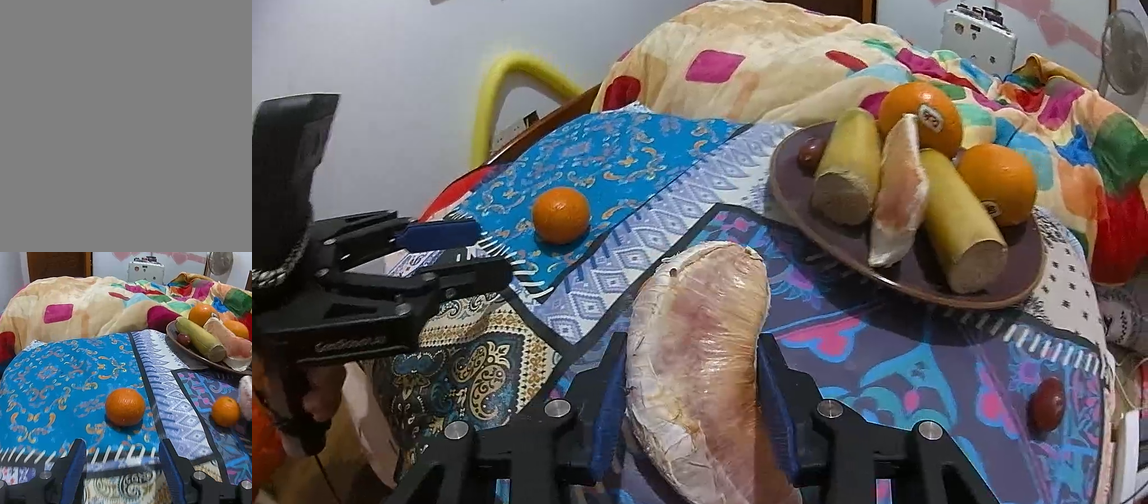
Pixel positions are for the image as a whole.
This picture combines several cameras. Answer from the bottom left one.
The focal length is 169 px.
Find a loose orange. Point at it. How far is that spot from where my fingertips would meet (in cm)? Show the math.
Where the fingertips would meet: pixel (122, 443), depth ≈ 13.1 cm
Loose orange: pixel (125, 406), depth ≈ 14.1 cm
Forward = object depth - fingertip depth = 14.1 - 13.1 = 1.0 cm
Right of the fingertips ≈ 0.2 cm
Down from the fingertips ≈ -2.9 cm
Total distance = √(forward² + right² + down²) = √(1.0² + 0.2² + (-2.9)²) = 3.1 cm
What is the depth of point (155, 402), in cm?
17.5
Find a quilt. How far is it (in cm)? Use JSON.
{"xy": [81, 303], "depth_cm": 45.4}
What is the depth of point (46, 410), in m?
0.166
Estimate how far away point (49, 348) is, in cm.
24.9
